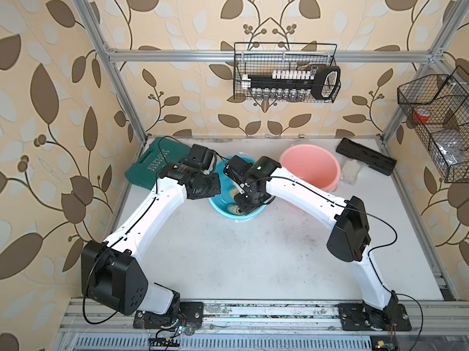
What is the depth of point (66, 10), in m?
0.776
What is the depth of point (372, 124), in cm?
121.2
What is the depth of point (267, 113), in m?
1.159
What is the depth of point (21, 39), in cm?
61.4
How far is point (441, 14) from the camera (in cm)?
84.2
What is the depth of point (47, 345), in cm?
70.5
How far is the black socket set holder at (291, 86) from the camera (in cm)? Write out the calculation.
Endpoints: (291, 70), (291, 101)
Real size ≈ 10.7 cm
Apparent size = 101 - 70 = 31 px
Focal length ≈ 250 px
Distance from the camera = focal length · real size / apparent size = 250 · 10.7 / 31 = 86.3 cm
